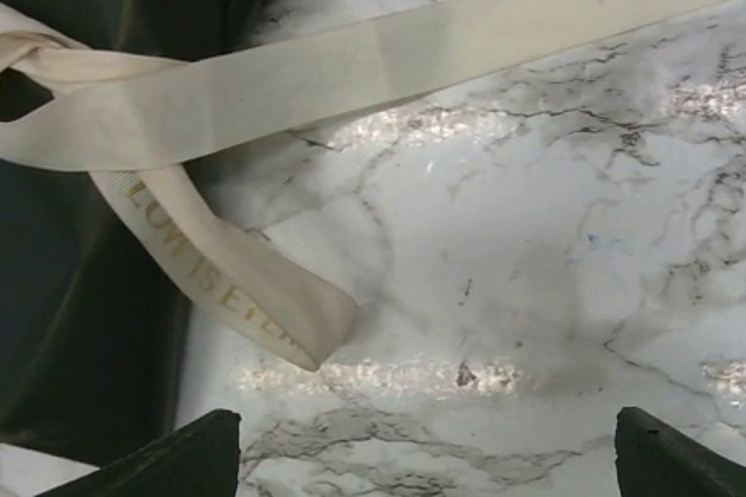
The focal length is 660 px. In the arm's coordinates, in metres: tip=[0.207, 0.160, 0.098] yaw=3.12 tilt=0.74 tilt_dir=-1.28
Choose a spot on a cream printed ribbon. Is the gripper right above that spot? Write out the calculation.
Cream printed ribbon: pixel (129, 117)
Going straight down, the gripper lands at: (499, 354)
Error right in the picture ~ -0.095 m
Error up in the picture ~ 0.076 m
Picture right, in the arm's axes = (cos(yaw), sin(yaw)) = (cos(3.12), sin(3.12)) = (-1.000, 0.022)
Picture up, in the arm's axes = (-sin(yaw), cos(yaw)) = (-0.022, -1.000)
Move = error right * picture right + error up * picture up = -0.095 * (-1.000, 0.022) + 0.076 * (-0.022, -1.000) = (0.093, -0.078) m
New position = tip + move = (0.207, 0.160) + (0.093, -0.078) = (0.300, 0.082) m
Length of the move = sqrt(0.093**2 + (-0.078)**2) = 0.121 m
Lined up (within 0.02 m)? 0.121 >= 0.02, so no
